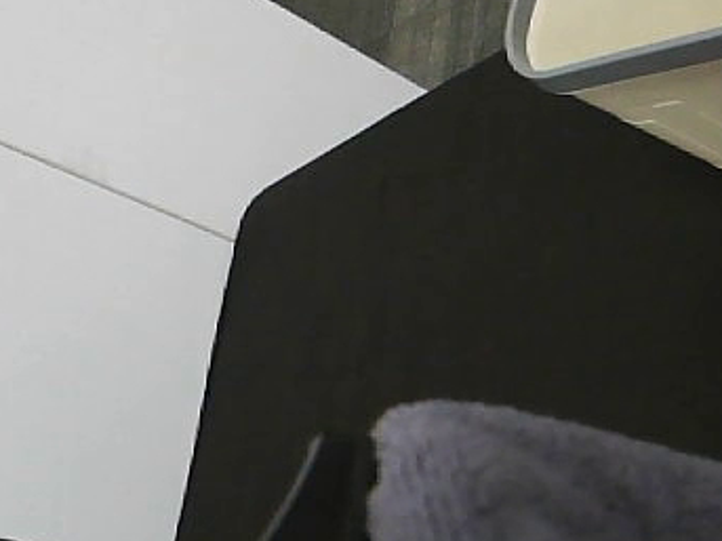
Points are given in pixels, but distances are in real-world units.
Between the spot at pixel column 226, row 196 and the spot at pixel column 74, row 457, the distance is 37.5 centimeters.
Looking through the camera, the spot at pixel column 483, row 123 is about 90.2 centimeters away.
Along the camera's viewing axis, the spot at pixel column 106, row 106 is 122.3 centimeters out.
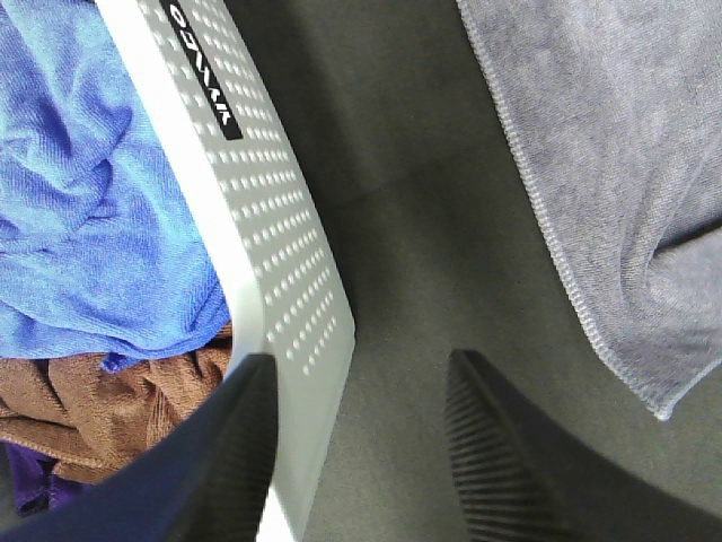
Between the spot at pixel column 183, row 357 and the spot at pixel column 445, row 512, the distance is 18.3 centimeters.
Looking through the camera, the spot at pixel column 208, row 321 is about 26.4 centimeters away.
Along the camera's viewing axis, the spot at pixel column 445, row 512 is 33.5 centimeters out.
